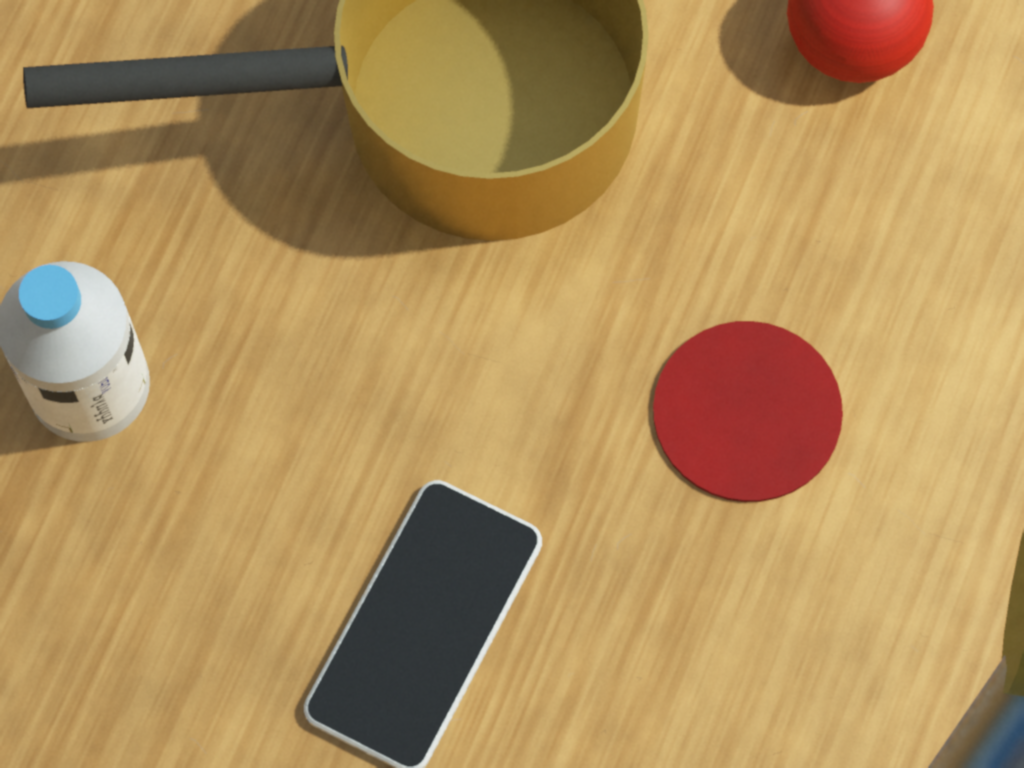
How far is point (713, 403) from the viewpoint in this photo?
159.2 centimetres

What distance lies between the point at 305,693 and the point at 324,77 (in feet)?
1.08

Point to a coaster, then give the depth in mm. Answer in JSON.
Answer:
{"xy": [747, 411], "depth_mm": 1590}

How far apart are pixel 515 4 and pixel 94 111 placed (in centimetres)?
24.9

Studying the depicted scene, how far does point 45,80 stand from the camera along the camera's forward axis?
5.008 ft

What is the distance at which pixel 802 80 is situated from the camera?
5.444ft

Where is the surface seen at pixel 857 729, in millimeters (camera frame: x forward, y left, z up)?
(1536, -183, -183)

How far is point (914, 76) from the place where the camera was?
5.446 ft

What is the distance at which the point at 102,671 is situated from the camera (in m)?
1.55

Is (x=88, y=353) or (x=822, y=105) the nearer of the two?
(x=88, y=353)

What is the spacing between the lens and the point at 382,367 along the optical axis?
1604 millimetres

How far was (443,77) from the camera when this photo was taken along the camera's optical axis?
1.66 m

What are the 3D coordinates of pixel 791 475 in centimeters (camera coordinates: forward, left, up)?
(157.8, -15.2, -5.0)

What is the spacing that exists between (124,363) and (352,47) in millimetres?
232

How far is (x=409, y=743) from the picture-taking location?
1.53m

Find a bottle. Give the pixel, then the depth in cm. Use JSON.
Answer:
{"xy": [74, 351], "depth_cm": 148.9}

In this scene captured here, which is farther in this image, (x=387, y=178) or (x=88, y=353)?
(x=387, y=178)

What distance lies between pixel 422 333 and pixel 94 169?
21.2 cm

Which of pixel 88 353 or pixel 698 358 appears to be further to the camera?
pixel 698 358
